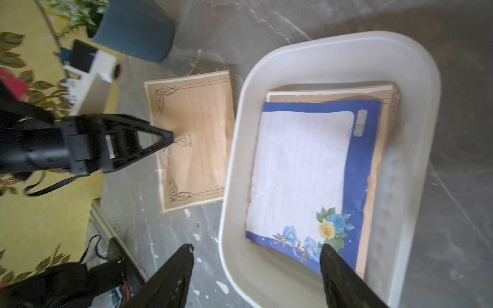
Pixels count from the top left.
[request] Need to align with the tan stationery paper sheet at (190, 103): what's my horizontal and vertical correction in inches? No need to be exact. Return JSON. Count right and down as positive.
[reply] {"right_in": -4, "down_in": -1}
[request] What's the depth to the tan stationery paper sheet at (190, 103) in inches? No need to be exact. Return JSON.
[reply] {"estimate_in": 11}
